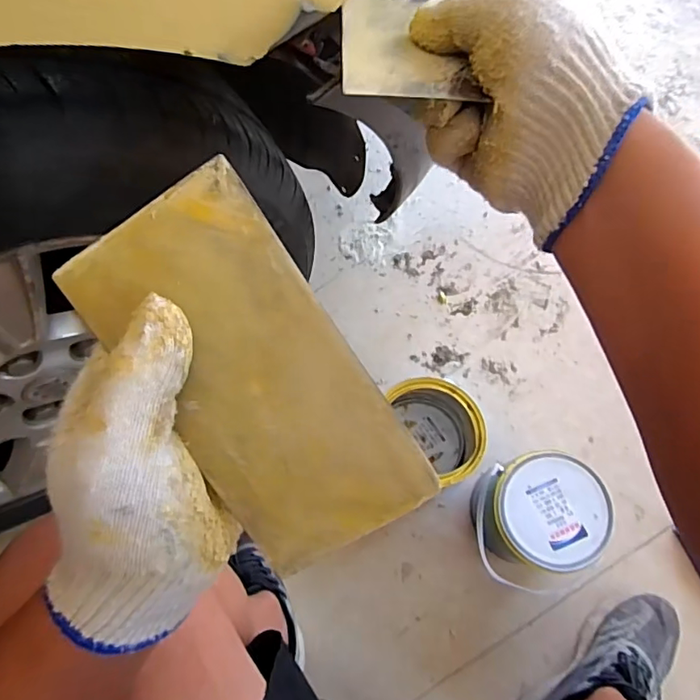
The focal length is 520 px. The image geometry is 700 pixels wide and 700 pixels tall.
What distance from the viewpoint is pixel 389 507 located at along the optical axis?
22.1 centimetres

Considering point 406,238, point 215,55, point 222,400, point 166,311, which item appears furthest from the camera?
point 406,238

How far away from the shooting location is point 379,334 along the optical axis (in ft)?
3.004

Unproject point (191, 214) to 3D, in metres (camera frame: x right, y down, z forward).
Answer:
(-0.059, -0.051, 0.196)

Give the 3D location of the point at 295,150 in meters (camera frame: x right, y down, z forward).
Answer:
(-0.072, -0.262, 0.686)

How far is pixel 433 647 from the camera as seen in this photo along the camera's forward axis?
77.1 centimetres

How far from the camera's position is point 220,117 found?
410 mm

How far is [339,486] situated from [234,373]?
0.065 metres

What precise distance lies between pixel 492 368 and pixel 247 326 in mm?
751

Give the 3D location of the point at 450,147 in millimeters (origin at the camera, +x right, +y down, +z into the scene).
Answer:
(53, -106, 275)

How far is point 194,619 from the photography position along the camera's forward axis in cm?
35.7

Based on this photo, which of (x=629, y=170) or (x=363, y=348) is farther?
(x=363, y=348)

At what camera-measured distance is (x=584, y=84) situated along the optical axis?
0.226m

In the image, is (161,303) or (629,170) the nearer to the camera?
(161,303)

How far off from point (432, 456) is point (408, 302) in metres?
0.275

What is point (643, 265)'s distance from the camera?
22.8 cm

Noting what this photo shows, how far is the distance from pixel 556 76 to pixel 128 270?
0.653 ft

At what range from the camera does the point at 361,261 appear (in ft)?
3.138

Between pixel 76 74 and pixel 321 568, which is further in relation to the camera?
pixel 321 568

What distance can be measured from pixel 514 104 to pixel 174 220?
0.162 m

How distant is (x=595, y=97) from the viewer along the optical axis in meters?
0.226

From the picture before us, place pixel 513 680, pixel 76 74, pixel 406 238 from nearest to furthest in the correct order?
1. pixel 76 74
2. pixel 513 680
3. pixel 406 238

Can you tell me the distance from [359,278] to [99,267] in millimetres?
760
